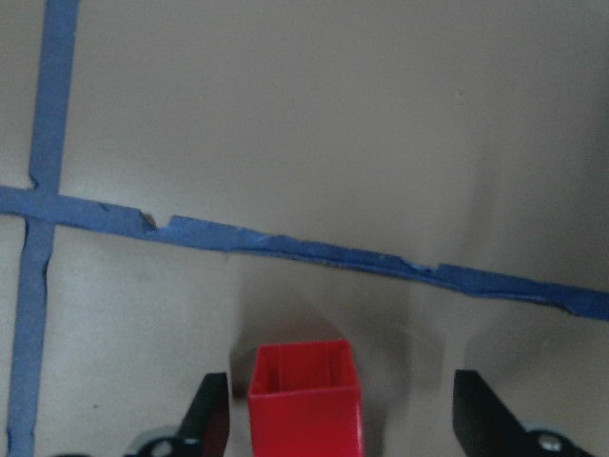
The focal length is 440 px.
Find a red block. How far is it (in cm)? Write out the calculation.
Location: (306, 394)
Endpoints: (247, 402), (360, 397)
Size in the image = sqrt((360 - 247)**2 + (402 - 397)**2) = 113 px
Physical size ~ 3.1 cm
Depth = focal length * physical size / size in the image = 440 * 3.1 / 113 = 12.1 cm
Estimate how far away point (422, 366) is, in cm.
15.4
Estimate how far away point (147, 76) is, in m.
0.14
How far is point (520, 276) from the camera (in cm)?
15.0
